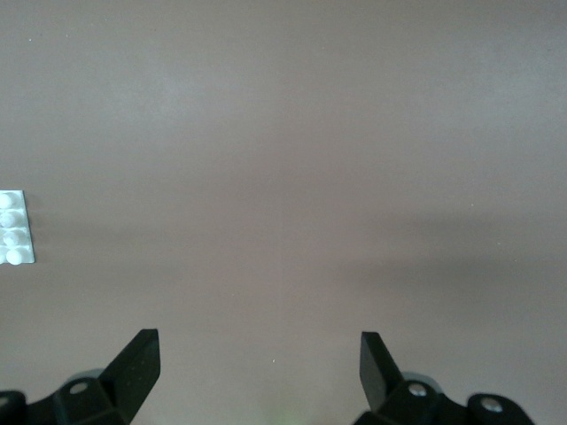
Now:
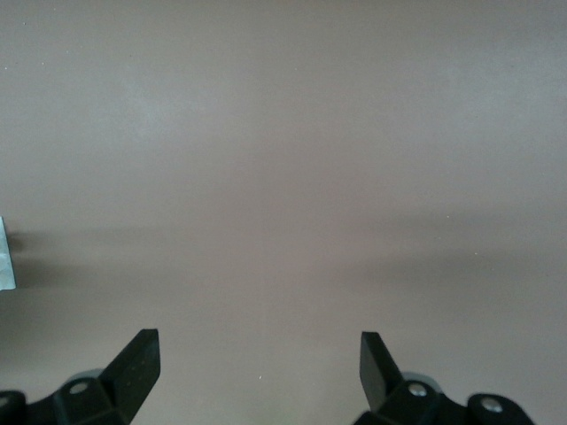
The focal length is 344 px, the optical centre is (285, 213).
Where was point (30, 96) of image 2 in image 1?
[53, 69]
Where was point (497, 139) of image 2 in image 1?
[527, 126]
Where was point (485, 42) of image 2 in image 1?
[521, 23]
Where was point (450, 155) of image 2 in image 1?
[477, 141]
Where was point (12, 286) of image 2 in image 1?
[31, 260]
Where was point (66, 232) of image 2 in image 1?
[85, 208]
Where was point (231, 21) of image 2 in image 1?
out of view
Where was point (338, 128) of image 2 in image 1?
[364, 110]
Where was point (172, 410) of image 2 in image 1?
[184, 390]
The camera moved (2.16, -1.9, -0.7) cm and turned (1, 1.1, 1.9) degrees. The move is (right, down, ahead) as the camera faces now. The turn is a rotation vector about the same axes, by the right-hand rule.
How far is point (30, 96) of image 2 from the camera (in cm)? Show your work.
In image 1: (53, 69)
Lens distortion: small
Corrected for the turn = (53, 69) rotated by (-1, -1.1, -1.9) degrees = (40, 82)
Disparity in y = 82 - 96 = -14 px
Pixels from centre = 82 - 213 = -131 px
Depth = (focal length * move down - pixels from centre * move ahead) / disparity = (344 * (-1.9) - (-131) * (-0.7)) / (-14) = (-653.6 - 91.7) / (-14) = -745.3 / (-14) = 53.2 cm
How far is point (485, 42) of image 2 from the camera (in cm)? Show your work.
In image 1: (521, 23)
Lens distortion: small
Corrected for the turn = (521, 23) rotated by (-1, -1.1, -1.9) degrees = (503, 26)
Disparity in x = 503 - 485 = 18 px
Pixels from centre = 503 - 285 = 218 px
Depth = (focal length * move right - pixels from centre * move ahead) / disparity = (344 * 2.16 - 218 * (-0.7)) / 18 = (743.04 - (-152.6)) / 18 = 895.64 / 18 = 49.8 cm
